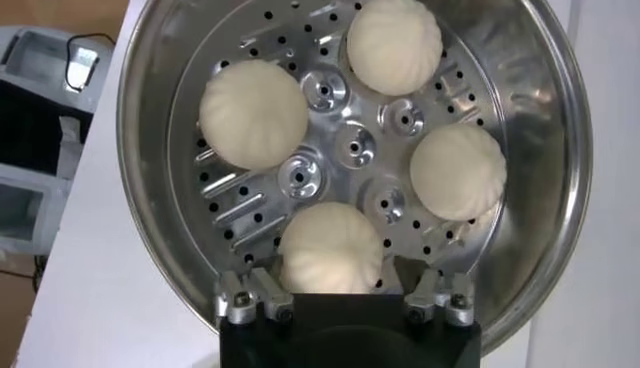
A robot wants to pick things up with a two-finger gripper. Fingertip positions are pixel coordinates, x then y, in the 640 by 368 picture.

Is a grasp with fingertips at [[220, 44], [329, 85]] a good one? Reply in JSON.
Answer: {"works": false, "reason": "slips"}

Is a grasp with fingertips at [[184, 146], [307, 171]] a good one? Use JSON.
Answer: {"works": false, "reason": "slips"}

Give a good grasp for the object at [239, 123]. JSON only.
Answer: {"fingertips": [[194, 102], [314, 127]]}

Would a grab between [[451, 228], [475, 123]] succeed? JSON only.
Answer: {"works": true}

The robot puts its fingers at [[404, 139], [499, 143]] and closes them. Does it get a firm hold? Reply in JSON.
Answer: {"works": false, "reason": "blocked"}

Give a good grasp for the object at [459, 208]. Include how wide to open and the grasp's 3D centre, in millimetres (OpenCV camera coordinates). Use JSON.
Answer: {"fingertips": [[450, 228], [466, 119]], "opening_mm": 89, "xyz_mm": [108, -10, 260]}

